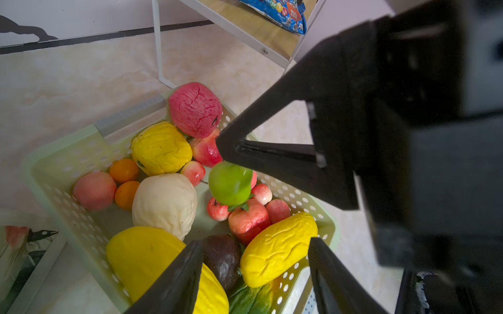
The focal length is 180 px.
If the long yellow fruit at (277, 250) and the green fruit at (230, 183) were towed in a line straight toward the camera, would the long yellow fruit at (277, 250) be in front? Return JSON.
Answer:
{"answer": "no"}
Compared with the dark purple fruit at (222, 258), does the green fruit at (230, 183) need the focus ring turned more toward minimum focus? Return JSON.
Answer:
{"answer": "yes"}
